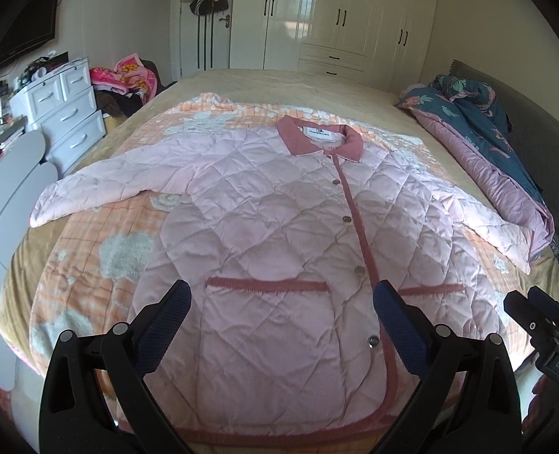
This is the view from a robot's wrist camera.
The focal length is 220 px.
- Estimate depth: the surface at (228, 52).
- Estimated at 88.2 in.
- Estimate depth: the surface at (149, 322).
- Estimated at 2.8 in.
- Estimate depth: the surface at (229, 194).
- Estimated at 13.9 in.
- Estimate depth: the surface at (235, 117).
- Estimated at 24.9 in.
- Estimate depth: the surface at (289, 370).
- Estimated at 7.4 in.
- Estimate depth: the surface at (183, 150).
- Estimated at 16.7 in.
